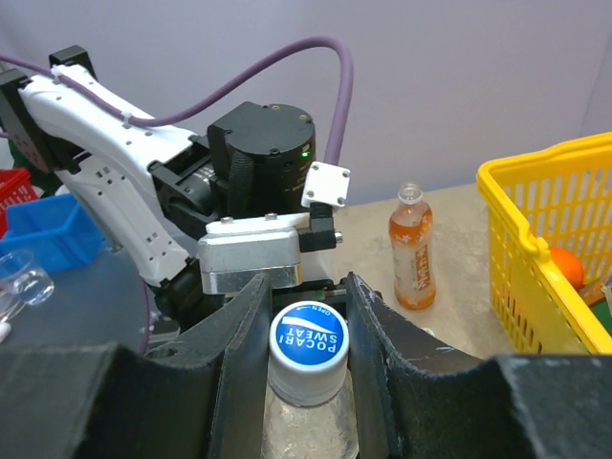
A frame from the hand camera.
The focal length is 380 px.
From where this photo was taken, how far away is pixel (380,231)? 74.9 centimetres
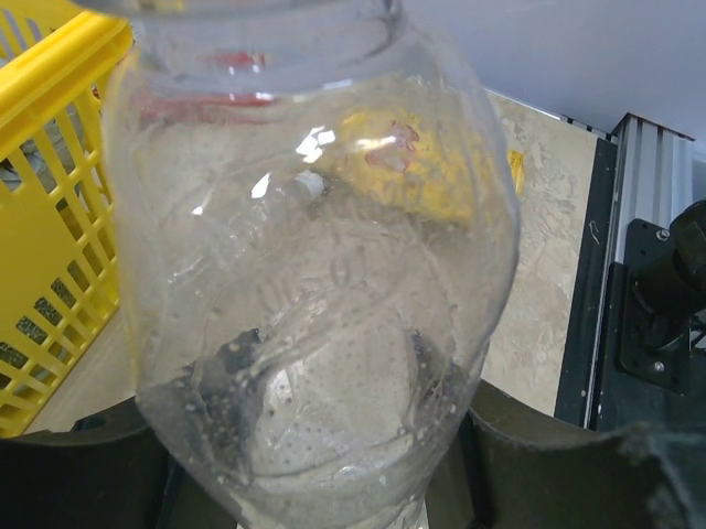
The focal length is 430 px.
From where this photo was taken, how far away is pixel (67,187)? 24.5 centimetres
